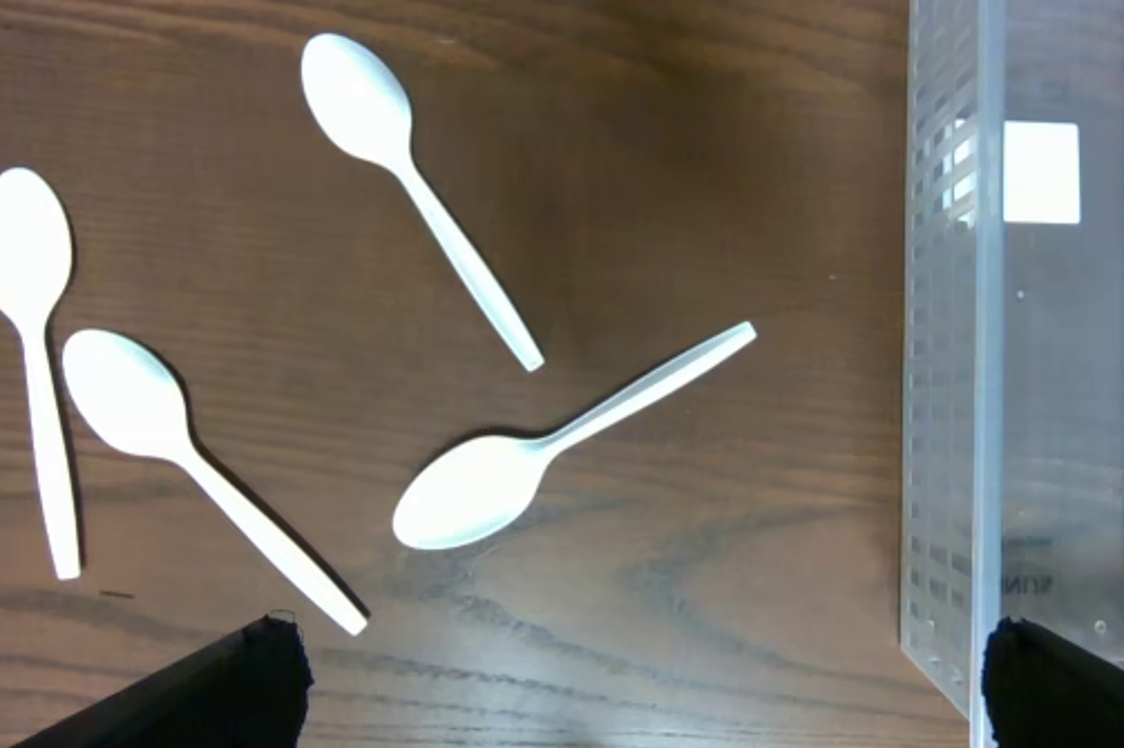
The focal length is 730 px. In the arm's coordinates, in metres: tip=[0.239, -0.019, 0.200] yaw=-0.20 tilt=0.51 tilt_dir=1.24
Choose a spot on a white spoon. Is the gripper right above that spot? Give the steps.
White spoon: at (128, 398)
Where the gripper would land: (598, 507)
Error right in the image ~ -0.193 m
Error up in the image ~ 0.043 m
Image right, in the arm's axes = (cos(yaw), sin(yaw)) = (cos(-0.20), sin(-0.20)) = (0.980, -0.199)
Image up, in the arm's axes = (-sin(yaw), cos(yaw)) = (0.199, 0.980)
Move = error right * image right + error up * image up = -0.193 * (0.980, -0.199) + 0.043 * (0.199, 0.980) = (-0.181, 0.081) m
Target = tip + move = (0.239, -0.019) + (-0.181, 0.081) = (0.058, 0.062) m
Distance to move = sqrt((-0.181)**2 + 0.081**2) = 0.198 m
Lined up (within 0.02 m)? 0.198 >= 0.02, so no
